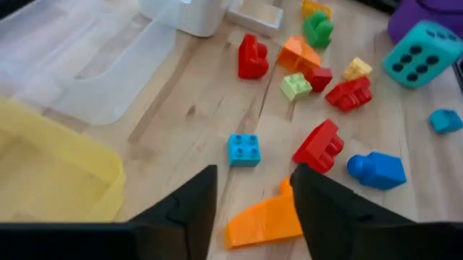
If this picture were rotated 90 degrees counterclockwise, which of the small blue square block near 244,149 or the orange wedge block near 266,218 would be further left?
The small blue square block
Pulling a blind down over this picture from the top, which disappears first: the orange wedge block near 266,218 or the small blue square block near 244,149?
The small blue square block
